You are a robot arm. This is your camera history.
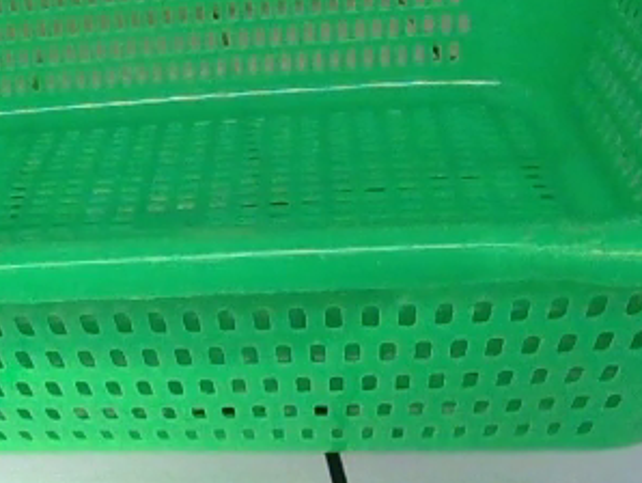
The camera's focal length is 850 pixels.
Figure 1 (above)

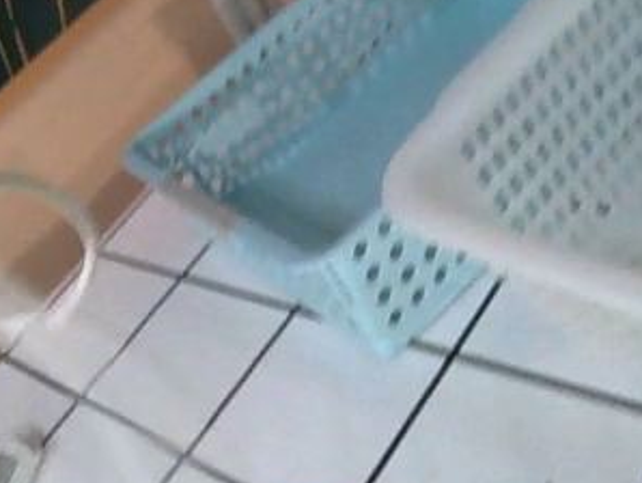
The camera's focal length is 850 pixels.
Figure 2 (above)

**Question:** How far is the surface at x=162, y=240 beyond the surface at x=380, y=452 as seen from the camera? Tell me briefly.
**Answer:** Just about 7.6 in.

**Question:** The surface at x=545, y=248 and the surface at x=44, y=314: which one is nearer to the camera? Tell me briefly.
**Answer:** the surface at x=545, y=248

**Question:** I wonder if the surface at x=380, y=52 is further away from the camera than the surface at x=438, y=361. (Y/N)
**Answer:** Y.

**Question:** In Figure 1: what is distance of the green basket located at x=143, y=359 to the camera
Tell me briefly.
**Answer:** Looks like 7.3 in.

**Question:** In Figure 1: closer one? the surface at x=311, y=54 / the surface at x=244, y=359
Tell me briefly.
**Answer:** the surface at x=244, y=359

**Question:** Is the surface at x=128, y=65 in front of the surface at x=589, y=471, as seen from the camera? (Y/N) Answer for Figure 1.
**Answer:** N.

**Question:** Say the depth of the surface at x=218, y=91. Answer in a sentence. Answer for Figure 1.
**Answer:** That's 15.0 in.

